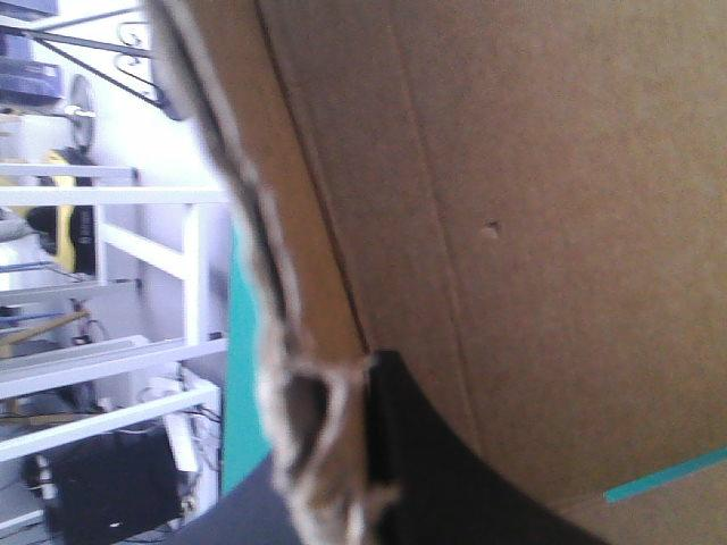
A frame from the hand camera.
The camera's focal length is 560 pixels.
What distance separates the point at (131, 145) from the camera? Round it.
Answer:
About 2.7 m
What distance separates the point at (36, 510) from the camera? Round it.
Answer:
About 1.9 m
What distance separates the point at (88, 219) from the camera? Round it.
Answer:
About 2.9 m
